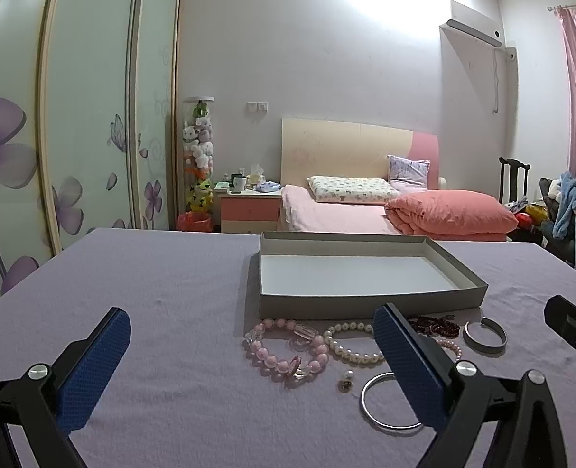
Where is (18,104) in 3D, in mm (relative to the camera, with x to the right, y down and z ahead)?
(-727, -358, 481)

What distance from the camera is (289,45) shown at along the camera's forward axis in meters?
2.042

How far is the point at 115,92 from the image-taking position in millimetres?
1139

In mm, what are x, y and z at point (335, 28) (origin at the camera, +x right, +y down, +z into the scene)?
(457, -1720, 2018)

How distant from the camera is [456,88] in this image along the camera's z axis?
88.97 inches

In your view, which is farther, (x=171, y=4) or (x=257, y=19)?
(x=257, y=19)

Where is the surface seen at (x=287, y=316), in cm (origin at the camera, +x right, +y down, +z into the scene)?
(0.0, 9.4, 32.3)

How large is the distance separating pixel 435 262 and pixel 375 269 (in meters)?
0.131

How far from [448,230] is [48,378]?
1.516m

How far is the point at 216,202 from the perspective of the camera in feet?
7.180

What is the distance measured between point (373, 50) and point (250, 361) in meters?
2.634

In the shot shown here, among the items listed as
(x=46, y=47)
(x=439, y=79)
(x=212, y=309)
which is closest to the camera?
(x=212, y=309)

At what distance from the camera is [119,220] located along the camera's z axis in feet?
4.430

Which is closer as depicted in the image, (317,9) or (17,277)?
(17,277)

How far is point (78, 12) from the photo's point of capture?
650 mm

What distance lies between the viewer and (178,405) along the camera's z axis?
0.648 feet

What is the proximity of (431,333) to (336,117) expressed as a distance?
2.257 meters

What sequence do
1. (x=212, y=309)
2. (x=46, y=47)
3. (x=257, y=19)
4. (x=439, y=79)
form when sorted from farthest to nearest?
(x=439, y=79), (x=257, y=19), (x=46, y=47), (x=212, y=309)

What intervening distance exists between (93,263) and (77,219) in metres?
0.746

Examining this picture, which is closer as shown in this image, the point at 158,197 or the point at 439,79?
the point at 158,197

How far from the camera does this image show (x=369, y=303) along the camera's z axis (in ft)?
1.065

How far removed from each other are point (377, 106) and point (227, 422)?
2554mm

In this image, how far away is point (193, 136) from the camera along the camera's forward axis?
6.649 feet
